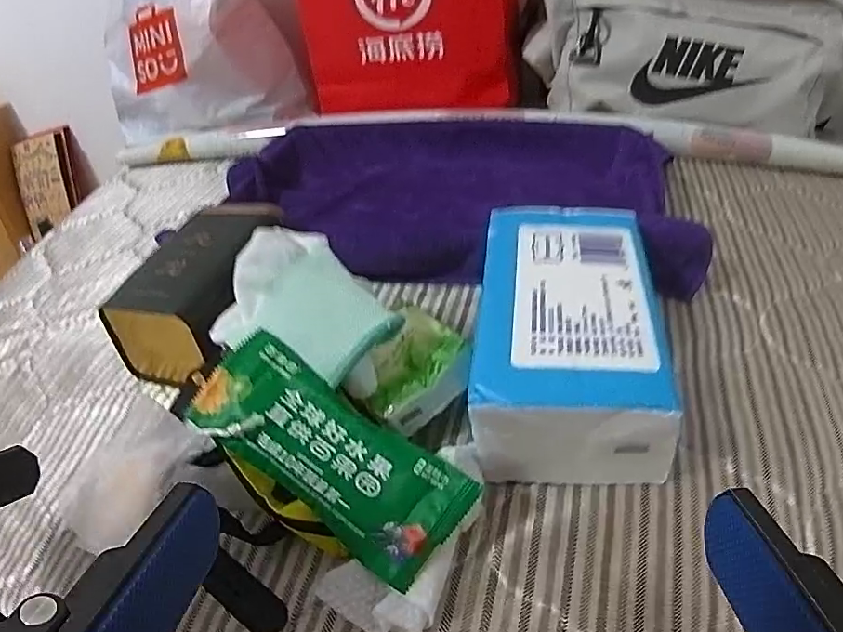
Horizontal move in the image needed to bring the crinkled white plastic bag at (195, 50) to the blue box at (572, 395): right.
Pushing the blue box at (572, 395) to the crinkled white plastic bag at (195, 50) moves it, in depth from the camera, farther
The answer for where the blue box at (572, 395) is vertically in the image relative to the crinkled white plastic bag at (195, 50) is down.
